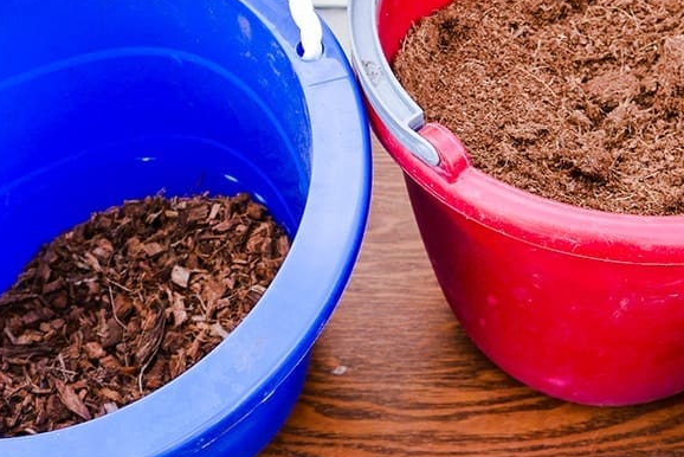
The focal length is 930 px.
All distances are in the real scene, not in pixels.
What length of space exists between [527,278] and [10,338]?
1.53ft

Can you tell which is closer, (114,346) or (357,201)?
(357,201)

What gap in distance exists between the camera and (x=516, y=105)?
0.69m

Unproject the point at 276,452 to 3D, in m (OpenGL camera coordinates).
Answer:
(-0.05, -0.18, -0.75)

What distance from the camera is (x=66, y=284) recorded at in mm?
859

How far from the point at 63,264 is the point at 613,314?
0.51 m

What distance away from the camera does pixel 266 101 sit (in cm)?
73

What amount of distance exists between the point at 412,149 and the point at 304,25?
116 millimetres

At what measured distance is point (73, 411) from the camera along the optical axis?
76 centimetres

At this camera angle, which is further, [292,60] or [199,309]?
[199,309]

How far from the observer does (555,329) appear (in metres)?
0.64

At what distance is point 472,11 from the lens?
0.76 m

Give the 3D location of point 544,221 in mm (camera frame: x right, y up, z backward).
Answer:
(118, 4, -535)

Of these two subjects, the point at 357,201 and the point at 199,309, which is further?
the point at 199,309

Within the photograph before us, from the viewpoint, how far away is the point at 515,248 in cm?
58

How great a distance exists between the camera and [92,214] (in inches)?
35.9

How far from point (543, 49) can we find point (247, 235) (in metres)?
0.30

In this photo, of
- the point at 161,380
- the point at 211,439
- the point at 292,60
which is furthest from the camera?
the point at 161,380

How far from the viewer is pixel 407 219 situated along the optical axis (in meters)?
0.88

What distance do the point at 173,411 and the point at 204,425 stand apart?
0.07 feet

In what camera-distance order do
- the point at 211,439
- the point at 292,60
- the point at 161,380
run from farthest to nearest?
the point at 161,380 > the point at 292,60 > the point at 211,439

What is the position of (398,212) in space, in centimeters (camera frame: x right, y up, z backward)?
(5, 1, -89)

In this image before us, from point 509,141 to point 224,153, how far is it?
30 centimetres
